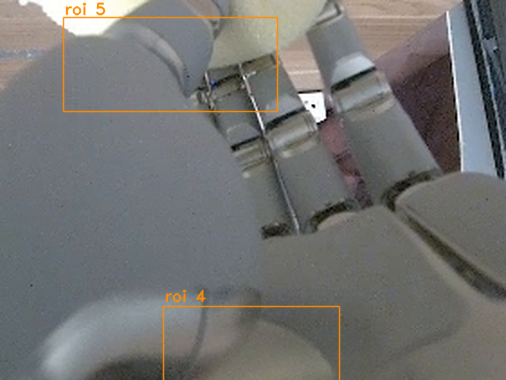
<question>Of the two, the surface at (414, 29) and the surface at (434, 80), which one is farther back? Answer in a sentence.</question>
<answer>The more distant is the surface at (434, 80).</answer>
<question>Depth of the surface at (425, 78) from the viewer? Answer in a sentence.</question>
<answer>Its depth is about 77.3 centimeters.</answer>
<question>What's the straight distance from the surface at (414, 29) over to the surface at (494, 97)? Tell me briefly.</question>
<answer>Close to 153.8 centimeters.</answer>
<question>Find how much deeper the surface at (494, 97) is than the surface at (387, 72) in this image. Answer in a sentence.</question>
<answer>The surface at (494, 97) sits 95.1 centimeters further back.</answer>
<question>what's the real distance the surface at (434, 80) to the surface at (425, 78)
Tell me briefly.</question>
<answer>About 1.6 centimeters apart.</answer>
